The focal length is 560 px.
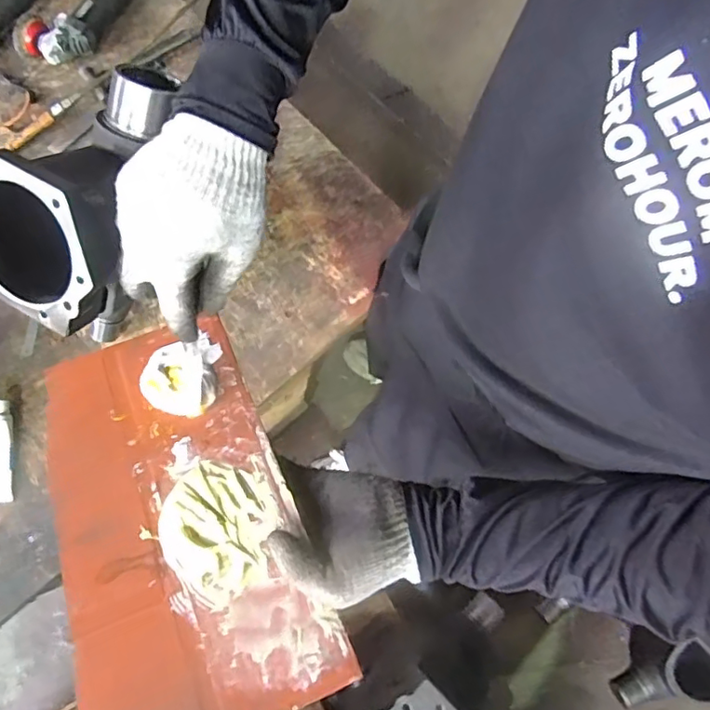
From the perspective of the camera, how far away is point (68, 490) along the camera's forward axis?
1.341 feet

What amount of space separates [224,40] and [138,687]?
0.411 m

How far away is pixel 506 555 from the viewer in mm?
408

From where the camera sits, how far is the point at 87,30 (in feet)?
3.173

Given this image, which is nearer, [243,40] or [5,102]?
[243,40]

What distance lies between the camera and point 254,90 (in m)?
0.294

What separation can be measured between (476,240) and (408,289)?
16.3 centimetres

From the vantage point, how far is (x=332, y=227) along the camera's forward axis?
0.984 meters

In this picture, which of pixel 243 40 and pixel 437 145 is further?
pixel 437 145

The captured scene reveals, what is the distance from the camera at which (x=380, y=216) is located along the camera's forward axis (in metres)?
0.996

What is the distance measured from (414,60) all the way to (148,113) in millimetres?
1192

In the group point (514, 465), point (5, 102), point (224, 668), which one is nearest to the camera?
point (224, 668)

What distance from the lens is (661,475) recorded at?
408 millimetres

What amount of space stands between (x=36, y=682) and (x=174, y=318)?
4.043 feet

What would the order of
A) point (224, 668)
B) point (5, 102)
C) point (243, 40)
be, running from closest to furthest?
point (243, 40), point (224, 668), point (5, 102)

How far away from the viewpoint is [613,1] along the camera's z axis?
244 mm

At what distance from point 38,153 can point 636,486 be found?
3.491 ft

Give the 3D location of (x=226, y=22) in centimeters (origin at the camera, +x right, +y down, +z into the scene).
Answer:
(-7.3, -18.5, 28.7)

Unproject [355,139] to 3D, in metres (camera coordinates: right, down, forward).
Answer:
(-0.014, -0.627, 1.567)

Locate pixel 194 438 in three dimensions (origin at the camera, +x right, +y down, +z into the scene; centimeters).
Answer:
(-13.1, 6.5, 43.4)

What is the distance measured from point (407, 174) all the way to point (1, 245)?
1.182m

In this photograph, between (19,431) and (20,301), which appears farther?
(19,431)

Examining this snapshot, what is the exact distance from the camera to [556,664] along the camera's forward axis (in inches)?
52.93
